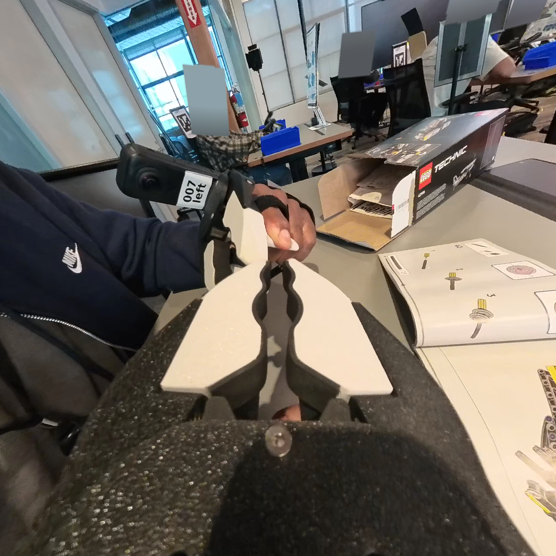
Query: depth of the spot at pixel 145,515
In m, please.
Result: Approx. 0.040 m
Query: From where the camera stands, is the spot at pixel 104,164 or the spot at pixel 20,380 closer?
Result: The spot at pixel 20,380
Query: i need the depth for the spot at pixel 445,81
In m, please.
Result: Approx. 1.480 m
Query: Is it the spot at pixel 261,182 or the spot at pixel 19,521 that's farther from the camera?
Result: The spot at pixel 261,182
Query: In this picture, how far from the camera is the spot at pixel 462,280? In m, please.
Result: Approx. 0.227 m
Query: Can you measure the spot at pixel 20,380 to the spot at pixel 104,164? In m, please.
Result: Approx. 0.648 m
